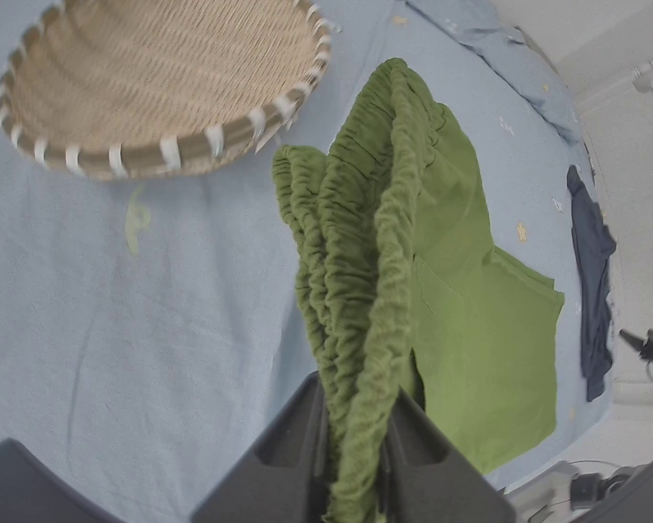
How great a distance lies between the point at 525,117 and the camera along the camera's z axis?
44.9 centimetres

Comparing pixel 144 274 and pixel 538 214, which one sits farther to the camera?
pixel 538 214

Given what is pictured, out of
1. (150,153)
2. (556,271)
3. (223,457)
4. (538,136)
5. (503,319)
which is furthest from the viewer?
(538,136)

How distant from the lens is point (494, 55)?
1.354 ft

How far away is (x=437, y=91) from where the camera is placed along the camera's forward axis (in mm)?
319

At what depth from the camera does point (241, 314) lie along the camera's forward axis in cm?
18.5

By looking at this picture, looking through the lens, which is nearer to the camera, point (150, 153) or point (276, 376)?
point (150, 153)

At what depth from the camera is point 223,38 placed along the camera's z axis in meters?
0.196

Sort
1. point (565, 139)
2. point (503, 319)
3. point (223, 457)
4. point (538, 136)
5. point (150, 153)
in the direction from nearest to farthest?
point (150, 153), point (223, 457), point (503, 319), point (538, 136), point (565, 139)

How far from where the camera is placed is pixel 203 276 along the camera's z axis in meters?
0.180

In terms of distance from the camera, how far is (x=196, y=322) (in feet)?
0.569

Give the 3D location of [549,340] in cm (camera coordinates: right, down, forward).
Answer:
(36.3, 13.8, 30.4)

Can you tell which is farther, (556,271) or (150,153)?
(556,271)

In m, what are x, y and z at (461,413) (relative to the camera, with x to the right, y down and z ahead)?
(0.141, 0.166, 0.218)

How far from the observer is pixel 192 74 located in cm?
18.8

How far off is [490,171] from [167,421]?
0.499 metres

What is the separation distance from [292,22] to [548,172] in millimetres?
630

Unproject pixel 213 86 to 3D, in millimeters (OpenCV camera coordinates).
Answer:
(-112, -165, 194)

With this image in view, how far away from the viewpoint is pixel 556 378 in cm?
30.1

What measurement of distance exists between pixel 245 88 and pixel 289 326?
22.2 centimetres

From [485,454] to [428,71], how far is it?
22.48 inches

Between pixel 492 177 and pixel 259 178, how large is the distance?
351 millimetres

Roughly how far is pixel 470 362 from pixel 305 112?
0.318 m
